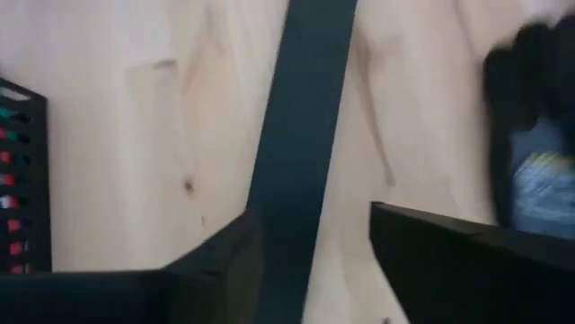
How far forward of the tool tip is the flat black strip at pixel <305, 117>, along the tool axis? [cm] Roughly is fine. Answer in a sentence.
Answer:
In the pointing direction, the distance still to close between the jaws and the flat black strip at pixel <305, 117> is 11 cm.
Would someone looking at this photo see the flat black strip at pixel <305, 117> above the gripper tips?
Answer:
Yes.
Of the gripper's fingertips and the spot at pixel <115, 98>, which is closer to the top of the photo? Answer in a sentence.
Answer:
The spot at pixel <115, 98> is closer to the top edge than the gripper's fingertips.
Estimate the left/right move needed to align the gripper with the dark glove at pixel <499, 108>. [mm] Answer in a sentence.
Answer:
To line the gripper up with the dark glove at pixel <499, 108>, it needs to move 134 mm to the right.
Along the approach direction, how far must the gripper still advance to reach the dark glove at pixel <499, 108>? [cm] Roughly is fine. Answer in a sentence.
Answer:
The forward distance from the fingertips along the tool axis to the dark glove at pixel <499, 108> is 10 cm.
